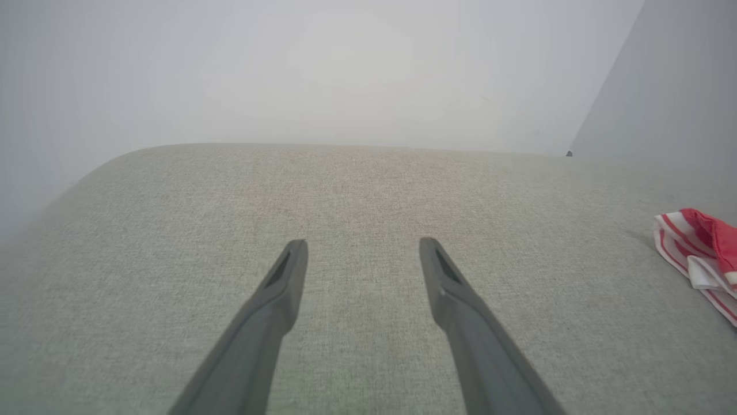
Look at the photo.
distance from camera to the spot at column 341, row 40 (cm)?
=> Roughly 53.0 cm.
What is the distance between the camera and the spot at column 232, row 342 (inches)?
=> 2.4 in, roughly.
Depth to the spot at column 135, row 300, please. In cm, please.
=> 18.7 cm, roughly.
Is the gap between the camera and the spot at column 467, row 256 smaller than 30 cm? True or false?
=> true
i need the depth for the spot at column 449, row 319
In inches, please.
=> That's 3.0 in.
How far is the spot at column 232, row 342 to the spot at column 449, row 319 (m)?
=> The distance is about 0.054 m.
